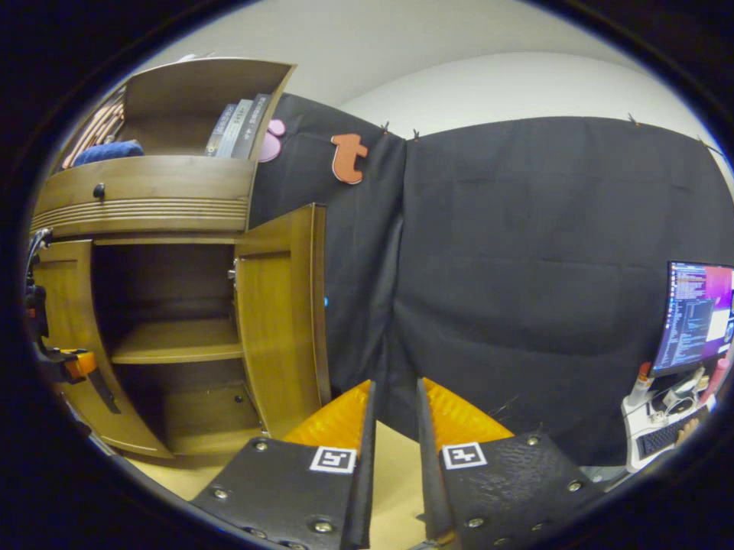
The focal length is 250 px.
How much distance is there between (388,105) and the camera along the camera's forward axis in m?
1.34

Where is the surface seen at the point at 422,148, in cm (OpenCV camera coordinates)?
(25.6, -71.1, 102.8)

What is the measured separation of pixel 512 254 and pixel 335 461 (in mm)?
833

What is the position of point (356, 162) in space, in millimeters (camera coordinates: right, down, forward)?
(-54, -548, 943)

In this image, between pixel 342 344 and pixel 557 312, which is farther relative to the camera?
pixel 342 344

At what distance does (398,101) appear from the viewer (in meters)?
1.27

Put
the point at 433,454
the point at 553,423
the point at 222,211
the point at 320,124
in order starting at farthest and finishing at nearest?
the point at 320,124, the point at 553,423, the point at 222,211, the point at 433,454

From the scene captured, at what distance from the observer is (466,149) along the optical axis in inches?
33.78

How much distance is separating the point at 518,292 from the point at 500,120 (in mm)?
897

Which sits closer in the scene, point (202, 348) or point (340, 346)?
point (202, 348)

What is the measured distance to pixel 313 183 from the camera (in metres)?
0.83

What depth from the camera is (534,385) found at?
59.2 centimetres

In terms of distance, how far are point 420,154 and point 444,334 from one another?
943 mm

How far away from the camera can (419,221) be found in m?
1.01

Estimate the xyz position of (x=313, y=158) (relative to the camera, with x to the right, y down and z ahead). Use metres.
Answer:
(-0.213, -0.499, 0.811)

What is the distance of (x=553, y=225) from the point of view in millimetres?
603

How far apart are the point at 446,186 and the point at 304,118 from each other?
2.235ft

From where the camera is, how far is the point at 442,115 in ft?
3.30

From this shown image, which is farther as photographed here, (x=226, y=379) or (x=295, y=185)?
(x=295, y=185)

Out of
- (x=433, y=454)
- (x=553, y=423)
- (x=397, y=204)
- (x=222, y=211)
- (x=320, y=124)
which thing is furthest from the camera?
(x=397, y=204)

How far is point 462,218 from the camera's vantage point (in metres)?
0.86

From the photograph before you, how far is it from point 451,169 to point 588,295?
2.534 feet
